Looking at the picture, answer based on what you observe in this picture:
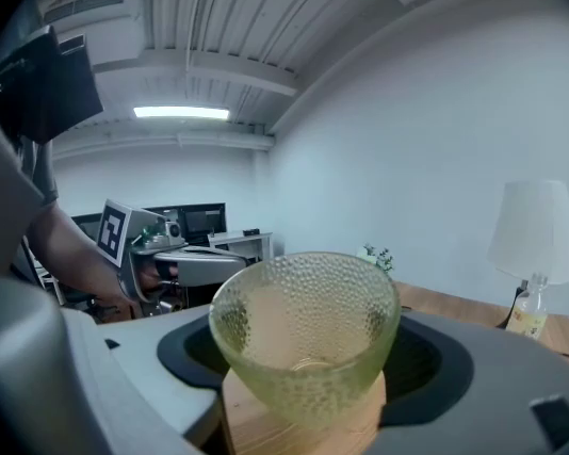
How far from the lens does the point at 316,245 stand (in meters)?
1.667

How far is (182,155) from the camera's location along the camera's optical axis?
240.2 centimetres

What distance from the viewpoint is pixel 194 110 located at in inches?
52.89

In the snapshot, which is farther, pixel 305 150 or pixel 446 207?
pixel 305 150

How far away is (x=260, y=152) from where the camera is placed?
2.628 metres

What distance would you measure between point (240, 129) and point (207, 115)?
1182 mm

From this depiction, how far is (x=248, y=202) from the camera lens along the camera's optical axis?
9.513 ft

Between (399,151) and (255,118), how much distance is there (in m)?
2.393

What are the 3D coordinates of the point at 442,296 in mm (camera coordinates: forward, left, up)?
(317, -451, -207)

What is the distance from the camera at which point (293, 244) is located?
212.0cm

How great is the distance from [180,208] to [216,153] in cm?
112.2

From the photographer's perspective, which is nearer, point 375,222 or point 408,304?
point 408,304

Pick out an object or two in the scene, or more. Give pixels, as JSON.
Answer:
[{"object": "cup", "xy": [305, 329]}]

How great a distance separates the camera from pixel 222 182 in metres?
2.705

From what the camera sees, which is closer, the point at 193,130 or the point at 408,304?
the point at 408,304

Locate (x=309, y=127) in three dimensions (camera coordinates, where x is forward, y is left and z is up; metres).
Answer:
(1.521, -0.241, 1.054)

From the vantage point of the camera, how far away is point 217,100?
1831 mm

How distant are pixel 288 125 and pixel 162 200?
227.8 centimetres
